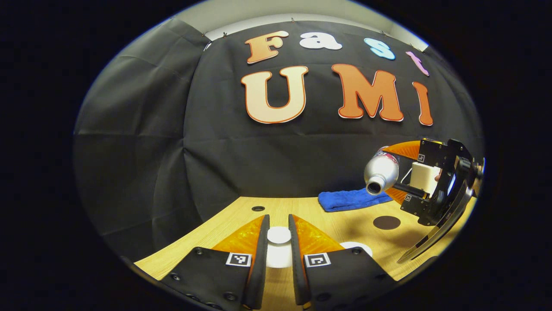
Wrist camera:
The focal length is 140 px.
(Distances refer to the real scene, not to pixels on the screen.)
- point-to-point distance point x=259, y=240–point x=299, y=70: 69.6 cm
- depth of point x=349, y=203: 46.2 cm
- point x=358, y=109 vs point x=375, y=207 nearer: point x=375, y=207
- point x=359, y=182–point x=362, y=213 distance: 21.1 cm
- point x=358, y=109–point x=375, y=207 distance: 48.1 cm
- farther from viewpoint point x=362, y=213 vs point x=299, y=70: point x=299, y=70
- camera depth of point x=359, y=182: 56.2 cm
